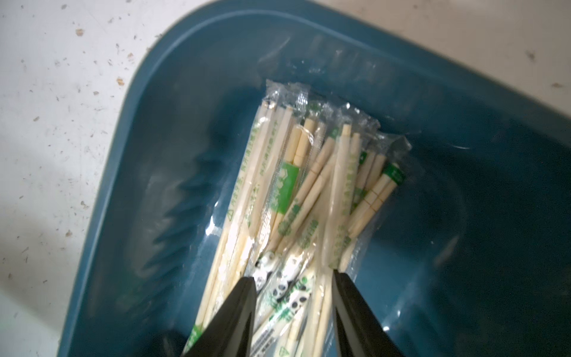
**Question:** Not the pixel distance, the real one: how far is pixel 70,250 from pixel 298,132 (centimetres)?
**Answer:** 20.8

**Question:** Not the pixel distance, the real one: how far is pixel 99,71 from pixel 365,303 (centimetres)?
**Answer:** 20.7

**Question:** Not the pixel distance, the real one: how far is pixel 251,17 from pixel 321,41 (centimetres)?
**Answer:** 2.3

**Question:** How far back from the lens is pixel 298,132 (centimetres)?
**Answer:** 10.5

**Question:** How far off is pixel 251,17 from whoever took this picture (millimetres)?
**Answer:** 60

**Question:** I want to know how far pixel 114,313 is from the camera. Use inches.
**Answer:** 4.1

